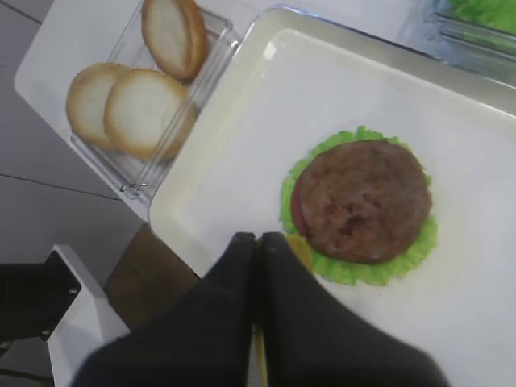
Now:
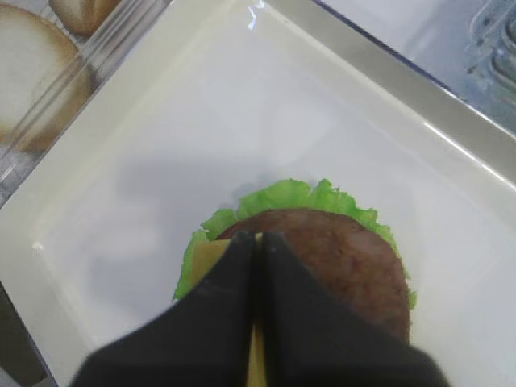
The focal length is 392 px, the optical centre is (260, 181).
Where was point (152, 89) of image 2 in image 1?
[234, 103]
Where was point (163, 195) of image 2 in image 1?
[255, 168]
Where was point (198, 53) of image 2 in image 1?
[261, 74]
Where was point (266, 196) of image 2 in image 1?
[325, 145]
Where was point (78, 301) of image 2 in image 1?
[212, 249]
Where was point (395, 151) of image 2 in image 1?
[403, 102]
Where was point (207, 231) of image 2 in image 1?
[292, 175]
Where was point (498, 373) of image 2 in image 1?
[496, 219]
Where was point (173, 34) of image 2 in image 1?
[243, 65]
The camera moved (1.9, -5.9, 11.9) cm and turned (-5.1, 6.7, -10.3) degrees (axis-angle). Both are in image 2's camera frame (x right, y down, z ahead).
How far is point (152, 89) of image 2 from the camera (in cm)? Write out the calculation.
Same point in image 1: (234, 103)
Lens distortion: small
Without the rotation = (234, 103) rotated by (5.1, -6.7, 10.3) degrees = (205, 57)
Disparity in x = 205 - 152 = 53 px
Pixels from centre = 205 - 260 = -55 px
Depth = (focal length * move right - pixels from centre * move ahead) / disparity = (392 * 1.9 - (-55) * 11.9) / 53 = (744.8 - (-654.5)) / 53 = 1399.3 / 53 = 26.4 cm
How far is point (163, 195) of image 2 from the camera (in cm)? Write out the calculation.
Same point in image 1: (255, 168)
Lens distortion: small
Without the rotation = (255, 168) rotated by (5.1, -6.7, 10.3) degrees = (215, 128)
Disparity in y = 128 - 195 = -67 px
Pixels from centre = 128 - 181 = -53 px
Depth = (focal length * move down - pixels from centre * move ahead) / disparity = (392 * (-5.9) - (-53) * 11.9) / (-67) = (-2312.8 - (-630.7)) / (-67) = -1682.1 / (-67) = 25.1 cm
